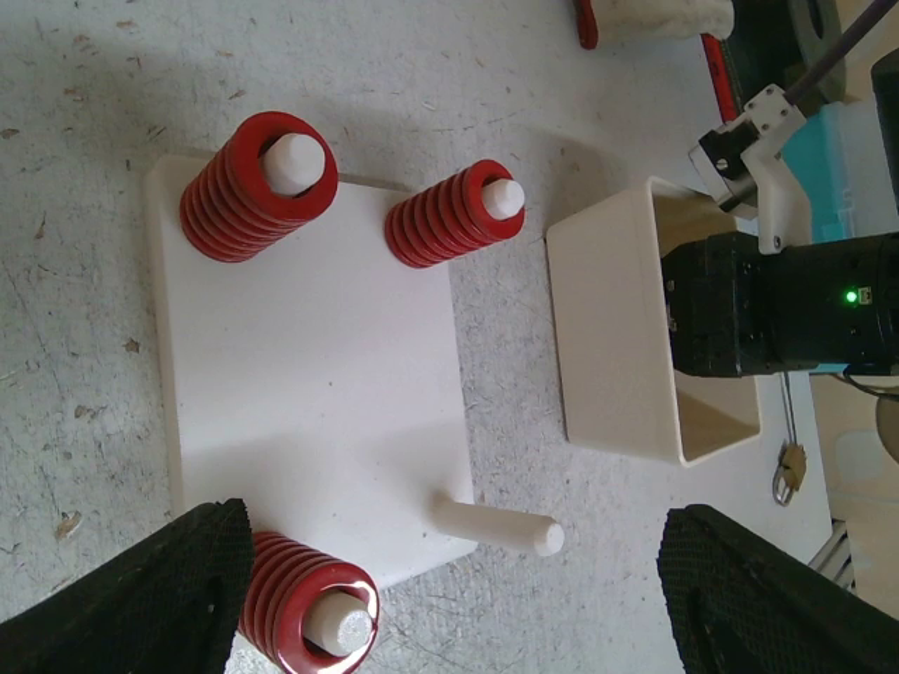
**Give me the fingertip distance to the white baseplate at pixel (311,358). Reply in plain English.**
Straight-line range from the fingertips to the white baseplate at pixel (311,358): 125mm.

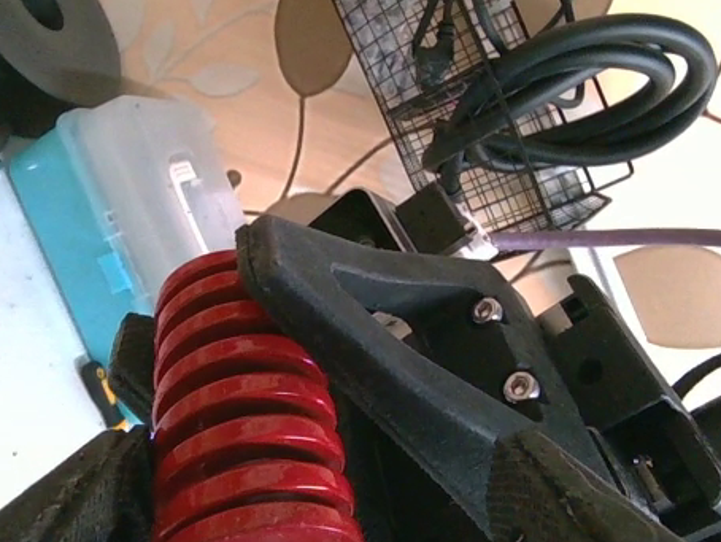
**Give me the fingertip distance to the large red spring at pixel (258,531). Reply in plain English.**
Straight-line range from the fingertips to the large red spring at pixel (258,531): 22mm.

